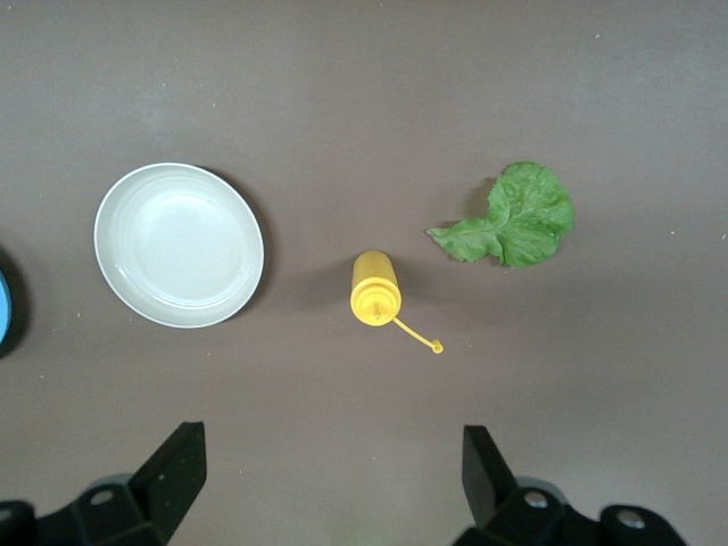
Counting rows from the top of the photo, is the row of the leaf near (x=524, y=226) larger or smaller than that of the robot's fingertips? smaller
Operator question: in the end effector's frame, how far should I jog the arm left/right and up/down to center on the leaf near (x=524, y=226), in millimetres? 201 mm to the right, then 75 mm up
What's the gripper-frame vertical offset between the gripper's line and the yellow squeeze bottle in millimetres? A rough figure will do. 19 mm up
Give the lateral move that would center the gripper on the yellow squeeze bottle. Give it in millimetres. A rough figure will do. 21 mm to the right
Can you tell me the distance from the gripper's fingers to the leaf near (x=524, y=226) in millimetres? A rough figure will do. 424 mm
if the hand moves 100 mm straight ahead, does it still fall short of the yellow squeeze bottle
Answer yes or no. yes
